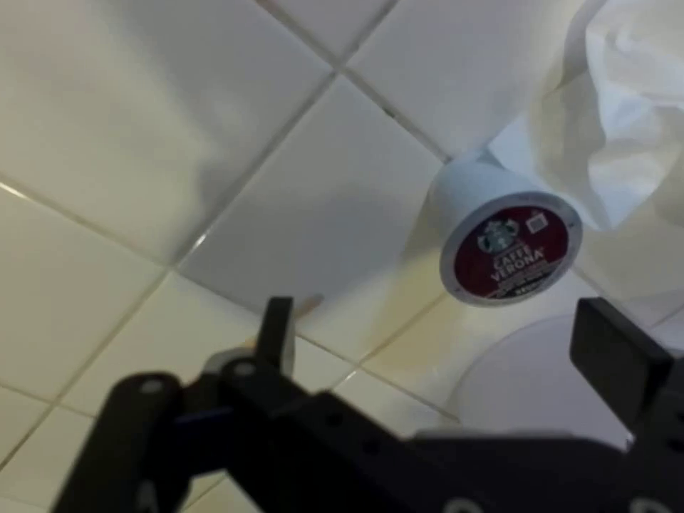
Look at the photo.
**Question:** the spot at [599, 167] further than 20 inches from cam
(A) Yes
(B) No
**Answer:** B

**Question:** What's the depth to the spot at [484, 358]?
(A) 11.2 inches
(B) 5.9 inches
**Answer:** A

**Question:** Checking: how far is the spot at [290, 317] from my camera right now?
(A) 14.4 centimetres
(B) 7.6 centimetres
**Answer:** A

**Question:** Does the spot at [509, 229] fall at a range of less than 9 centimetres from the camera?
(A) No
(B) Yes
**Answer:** A

